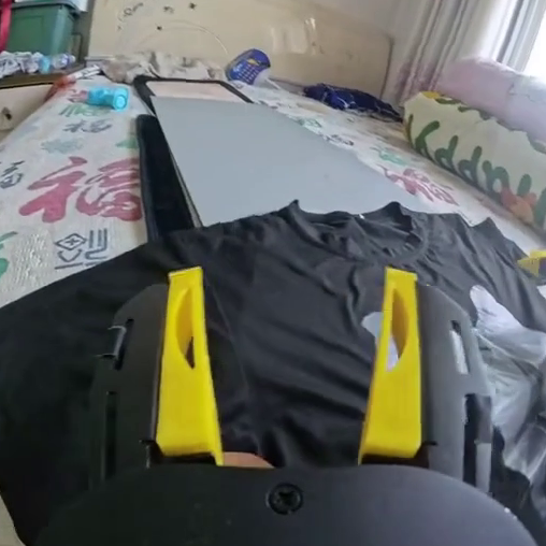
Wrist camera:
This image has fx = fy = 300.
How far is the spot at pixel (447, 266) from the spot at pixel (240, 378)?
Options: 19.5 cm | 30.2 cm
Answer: 30.2 cm
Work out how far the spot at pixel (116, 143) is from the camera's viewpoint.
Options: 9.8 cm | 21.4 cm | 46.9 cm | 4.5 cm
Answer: 46.9 cm
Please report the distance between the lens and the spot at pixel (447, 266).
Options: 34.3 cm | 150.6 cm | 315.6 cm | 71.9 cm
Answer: 34.3 cm
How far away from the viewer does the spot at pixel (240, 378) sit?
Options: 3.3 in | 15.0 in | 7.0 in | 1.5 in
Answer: 7.0 in
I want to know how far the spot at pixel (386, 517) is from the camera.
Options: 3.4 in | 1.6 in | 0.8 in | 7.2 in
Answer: 1.6 in
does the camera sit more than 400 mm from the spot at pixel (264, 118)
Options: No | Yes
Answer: Yes
